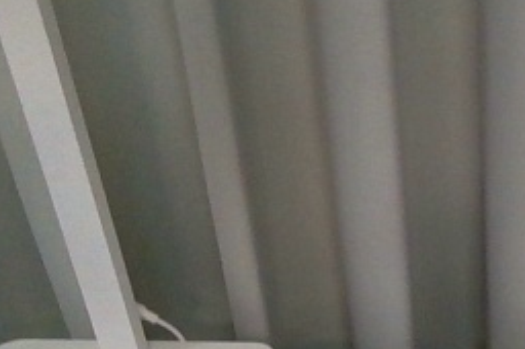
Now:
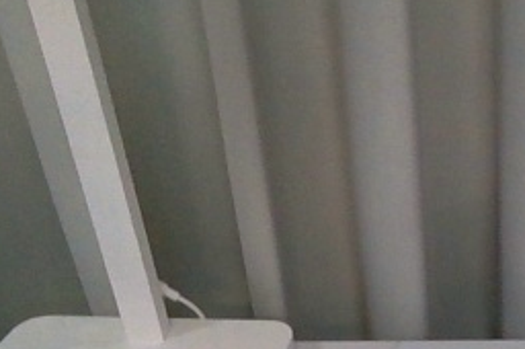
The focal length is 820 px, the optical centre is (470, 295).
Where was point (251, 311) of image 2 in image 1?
[232, 329]
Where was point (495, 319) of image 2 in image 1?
[482, 332]
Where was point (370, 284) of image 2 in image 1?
[354, 300]
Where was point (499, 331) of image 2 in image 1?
[486, 345]
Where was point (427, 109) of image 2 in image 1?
[411, 122]
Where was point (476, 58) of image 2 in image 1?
[461, 69]
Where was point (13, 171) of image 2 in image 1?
out of view
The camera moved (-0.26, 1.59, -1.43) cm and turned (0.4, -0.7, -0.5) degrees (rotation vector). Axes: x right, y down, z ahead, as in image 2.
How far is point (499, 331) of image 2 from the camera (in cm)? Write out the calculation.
Match in image 1: (486, 345)
Lens distortion: small
Corrected for the turn = (486, 345) rotated by (-0.4, 0.7, 0.5) degrees = (496, 351)
Parallax in y = 351 − 331 = 20 px
Pixels from centre = 351 − 295 = 56 px
Depth = (focal length × move down − pixels from centre × move ahead) ÷ parallax = (820 × 1.59 − 56 × (-1.43)) ÷ 20 = (1303.8 − (-80.08)) ÷ 20 = 1383.88 ÷ 20 = 69.2 cm
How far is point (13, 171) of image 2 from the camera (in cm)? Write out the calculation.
Match in image 1: out of view, so can't triangulate
Depth ≈ 60.8 cm
